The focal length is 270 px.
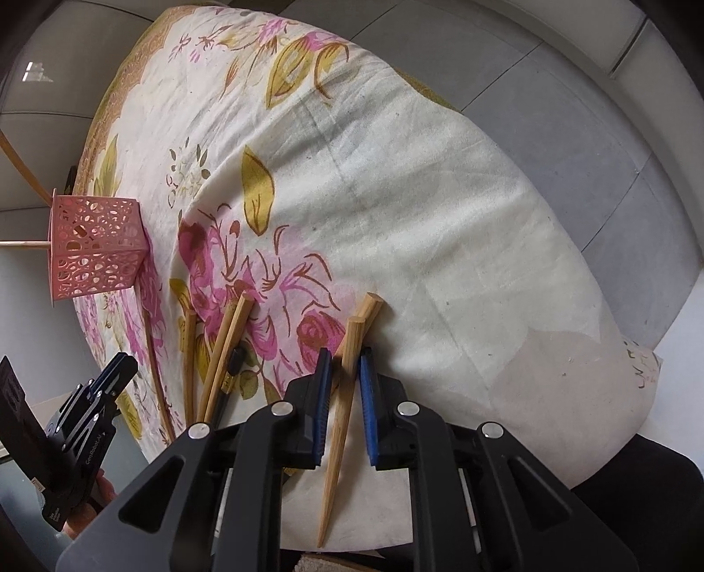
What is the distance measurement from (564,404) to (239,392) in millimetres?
194

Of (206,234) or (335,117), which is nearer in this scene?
(335,117)

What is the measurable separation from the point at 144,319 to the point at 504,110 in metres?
0.577

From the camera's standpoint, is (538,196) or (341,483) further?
(341,483)

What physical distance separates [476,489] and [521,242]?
90 mm

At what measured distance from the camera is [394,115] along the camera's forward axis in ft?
0.338

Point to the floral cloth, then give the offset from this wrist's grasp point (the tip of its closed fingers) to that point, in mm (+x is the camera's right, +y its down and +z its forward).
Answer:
(396,185), offset (20, -81, -21)

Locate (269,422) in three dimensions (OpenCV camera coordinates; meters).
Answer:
(-0.023, 0.039, 0.072)

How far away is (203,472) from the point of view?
5.1cm

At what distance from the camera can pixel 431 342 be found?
0.367 ft

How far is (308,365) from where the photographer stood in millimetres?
141

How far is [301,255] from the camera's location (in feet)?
0.436

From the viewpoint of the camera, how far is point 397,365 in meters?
0.120

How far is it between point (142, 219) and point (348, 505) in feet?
0.992

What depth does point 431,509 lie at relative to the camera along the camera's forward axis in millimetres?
43

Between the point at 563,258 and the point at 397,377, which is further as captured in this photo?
the point at 397,377

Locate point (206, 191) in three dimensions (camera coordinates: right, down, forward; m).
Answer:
(-0.088, -0.062, 0.145)

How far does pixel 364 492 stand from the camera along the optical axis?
139 millimetres
